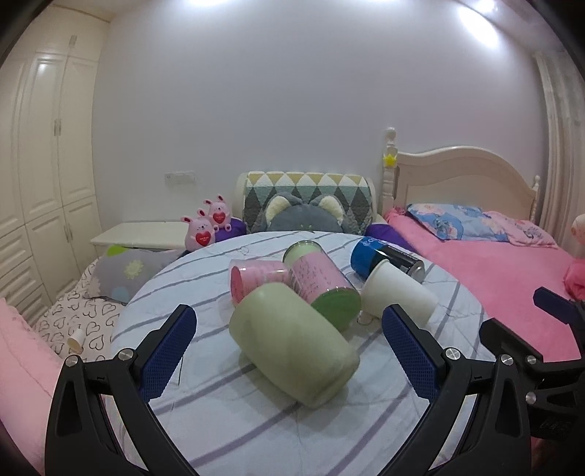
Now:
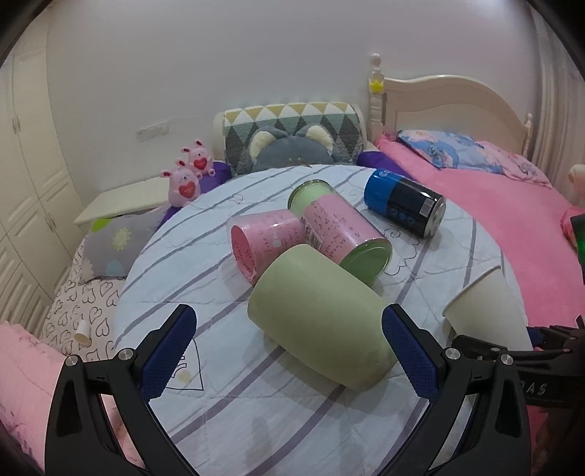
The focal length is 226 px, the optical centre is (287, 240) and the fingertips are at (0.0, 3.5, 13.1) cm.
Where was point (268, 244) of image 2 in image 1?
[258, 284]
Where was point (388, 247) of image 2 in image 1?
[356, 297]
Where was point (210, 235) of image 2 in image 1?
[214, 275]
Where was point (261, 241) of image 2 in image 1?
[253, 282]
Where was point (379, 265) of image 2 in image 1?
[352, 315]
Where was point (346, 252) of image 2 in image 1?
[317, 295]
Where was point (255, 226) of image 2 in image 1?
[250, 269]
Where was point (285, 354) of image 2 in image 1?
[255, 370]
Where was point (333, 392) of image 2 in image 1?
[288, 408]
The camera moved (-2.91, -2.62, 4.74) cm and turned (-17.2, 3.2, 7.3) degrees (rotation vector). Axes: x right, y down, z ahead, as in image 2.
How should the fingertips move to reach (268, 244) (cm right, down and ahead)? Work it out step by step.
Match in image 1: (258, 284)
Lens distortion: small
With the camera's turn undone = (258, 284) rotated by (17.2, -3.2, -7.3) degrees = (247, 220)
Disparity in y = 220 - 244 = -24 px
Pixels from centre = 220 - 240 = -20 px
Depth = (focal length · move down - pixels from centre · move ahead) / disparity = (226 · (-2.62) - (-20) · 4.74) / (-24) = (-592.12 - (-94.8)) / (-24) = -497.32 / (-24) = 20.7 cm
Right of the camera = (x - centre x) · depth / focal length = (268 - 287) · 20.7 / 226 = -1.7 cm
Down from the camera = (y - centre y) · depth / focal length = (244 - 240) · 20.7 / 226 = 0.4 cm
Offset = (right, down, depth) - fingertips = (-1.7, 0.4, 20.7) - (0.0, 3.5, 13.1) = (-1.7, -3.1, 7.6) cm
Between the fingers? no
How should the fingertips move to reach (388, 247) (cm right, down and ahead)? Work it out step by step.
Match in image 1: (356, 297)
Lens distortion: small
With the camera's turn undone = (356, 297) rotated by (17.2, -3.2, -7.3) degrees = (343, 220)
Disparity in x = 343 - 388 = -45 px
Pixels from centre = 343 - 287 = 56 px
Depth = (focal length · move right - pixels from centre · move ahead) / disparity = (226 · (-2.91) - 56 · 4.74) / (-45) = (-657.66 - 265.44) / (-45) = -923.1 / (-45) = 20.5 cm
Right of the camera ≈ 9.8 cm
Down from the camera ≈ 0.7 cm
Offset = (right, down, depth) - fingertips = (9.8, 0.7, 20.5) - (0.0, 3.5, 13.1) = (9.8, -2.8, 7.4) cm
Between the fingers? no
